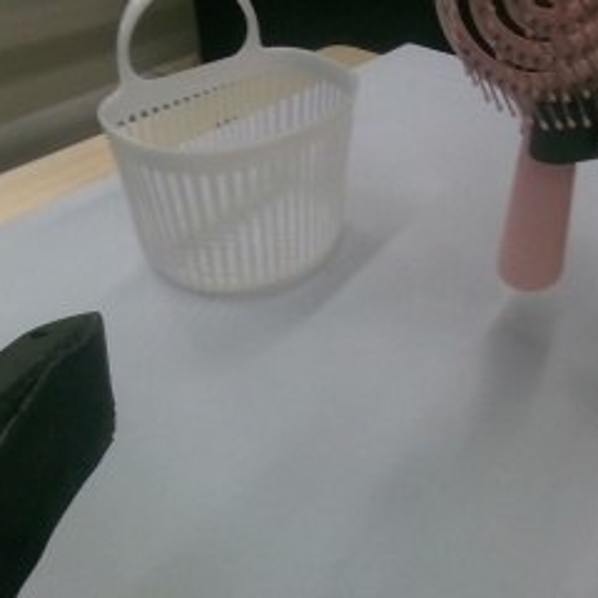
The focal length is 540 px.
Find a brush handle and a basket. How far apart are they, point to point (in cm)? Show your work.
Brush handle: at (536, 218), depth ≈ 22.0 cm
Basket: at (232, 175), depth ≈ 23.8 cm
Difference in the image plane ≈ 12.8 cm
Depth difference = 23.8 − 22.0 = 1.8 cm
Total distance = √(difference in the image plane² + depth difference²) = √(12.8² + 1.8²) = 12.9 cm
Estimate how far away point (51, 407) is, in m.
0.071
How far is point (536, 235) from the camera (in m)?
0.227
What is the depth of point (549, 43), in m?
0.161
